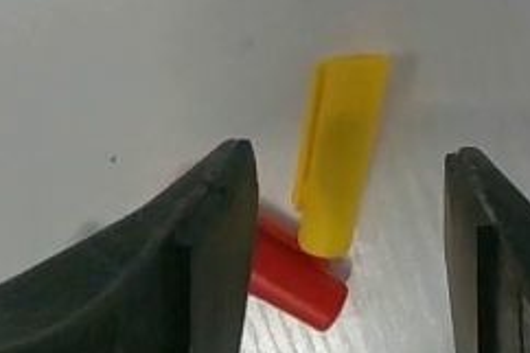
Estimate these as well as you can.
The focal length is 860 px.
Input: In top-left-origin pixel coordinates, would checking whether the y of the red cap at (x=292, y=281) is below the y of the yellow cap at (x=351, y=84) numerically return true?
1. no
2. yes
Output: 1.
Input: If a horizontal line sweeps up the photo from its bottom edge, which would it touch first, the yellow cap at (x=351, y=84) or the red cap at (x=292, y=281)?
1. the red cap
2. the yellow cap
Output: 1.
